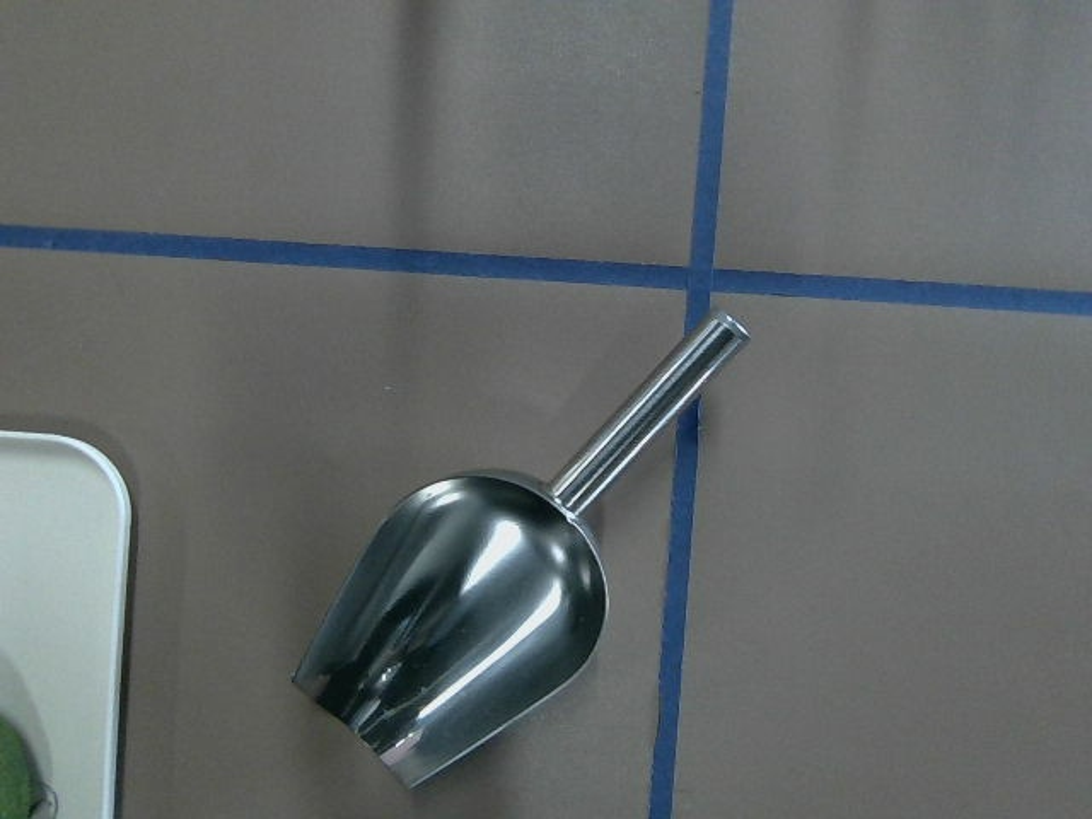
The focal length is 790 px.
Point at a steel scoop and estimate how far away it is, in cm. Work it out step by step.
Position in the image: (459, 632)
Endpoints: (354, 731), (736, 322)
Span in the image = sqrt((736 - 354)^2 + (731 - 322)^2) = 560 px
Real span ≈ 23.2 cm
Depth = focal length * real span / span in the image = 790 * 23.2 / 560 = 32.7 cm
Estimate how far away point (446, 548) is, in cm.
31.7
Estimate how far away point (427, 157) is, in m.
0.345
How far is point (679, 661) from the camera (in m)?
0.348
